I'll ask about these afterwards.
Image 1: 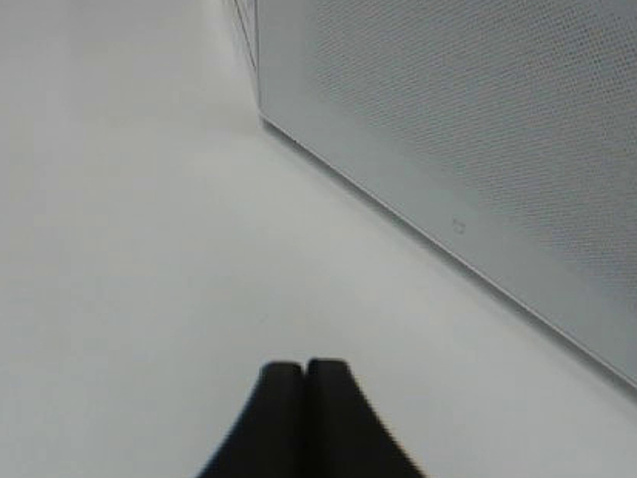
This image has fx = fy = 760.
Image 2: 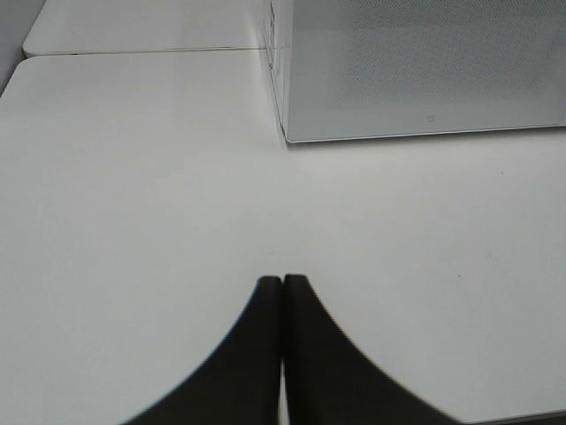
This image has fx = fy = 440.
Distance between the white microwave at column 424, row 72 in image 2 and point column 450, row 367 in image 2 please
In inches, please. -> 11.4
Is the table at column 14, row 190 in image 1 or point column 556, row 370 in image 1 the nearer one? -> point column 556, row 370 in image 1
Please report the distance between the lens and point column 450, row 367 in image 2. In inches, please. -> 14.0
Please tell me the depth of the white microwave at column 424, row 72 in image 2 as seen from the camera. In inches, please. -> 18.2
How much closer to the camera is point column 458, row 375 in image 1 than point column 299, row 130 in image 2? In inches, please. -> 4.2
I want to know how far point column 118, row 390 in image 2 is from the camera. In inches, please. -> 13.4
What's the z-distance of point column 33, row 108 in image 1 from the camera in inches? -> 20.6
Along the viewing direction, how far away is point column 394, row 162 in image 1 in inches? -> 17.2
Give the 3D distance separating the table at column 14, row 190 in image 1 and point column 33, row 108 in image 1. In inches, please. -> 3.1
